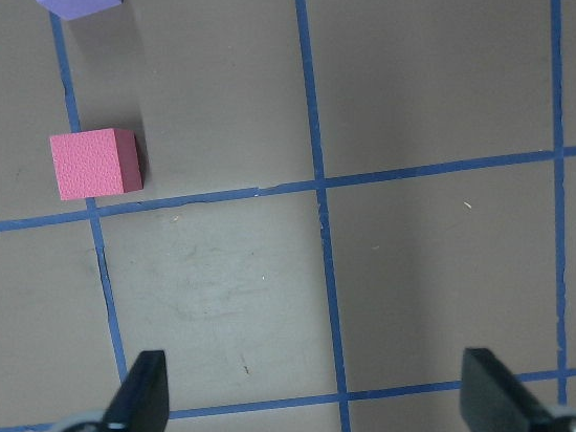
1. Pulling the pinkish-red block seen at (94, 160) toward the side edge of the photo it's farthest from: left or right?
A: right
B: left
A
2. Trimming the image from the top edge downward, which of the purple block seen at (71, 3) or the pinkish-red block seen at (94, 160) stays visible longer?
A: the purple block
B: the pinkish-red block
B
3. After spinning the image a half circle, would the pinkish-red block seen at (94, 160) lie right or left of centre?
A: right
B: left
A
